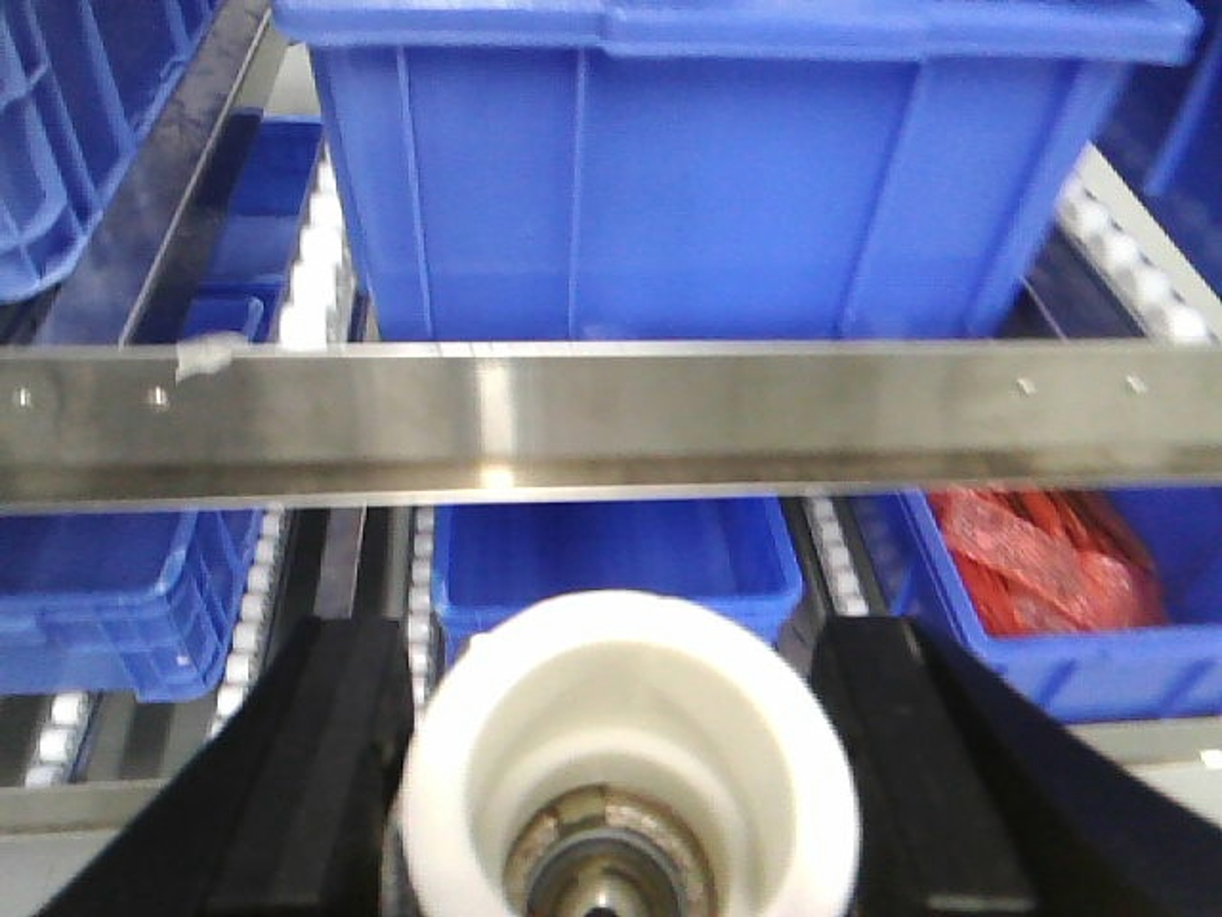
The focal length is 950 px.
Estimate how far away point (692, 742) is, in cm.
11.0
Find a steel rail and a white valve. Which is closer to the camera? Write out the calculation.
Steel rail: pixel (611, 421), depth ~ 45.8 cm
White valve: pixel (631, 765), depth ~ 11.2 cm
Compare the depths: 11.2 < 45.8
Closer to the camera: white valve
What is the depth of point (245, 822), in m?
0.080
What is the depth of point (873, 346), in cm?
44.9
